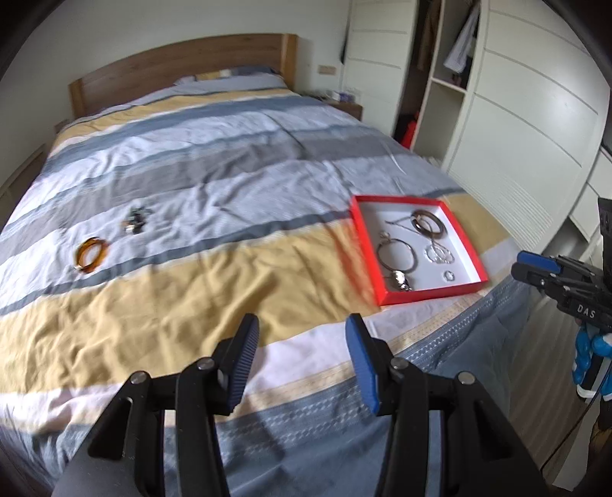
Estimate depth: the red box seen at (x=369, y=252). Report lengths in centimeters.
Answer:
33.4 centimeters
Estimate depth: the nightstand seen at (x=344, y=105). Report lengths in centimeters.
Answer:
158.6 centimeters
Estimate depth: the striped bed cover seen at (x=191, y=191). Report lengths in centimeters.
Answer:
43.8 centimeters
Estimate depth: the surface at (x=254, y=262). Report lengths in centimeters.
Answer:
33.3 centimeters
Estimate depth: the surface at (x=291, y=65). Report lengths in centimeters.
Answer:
142.0 centimeters
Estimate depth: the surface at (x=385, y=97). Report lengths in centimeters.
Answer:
136.1 centimeters
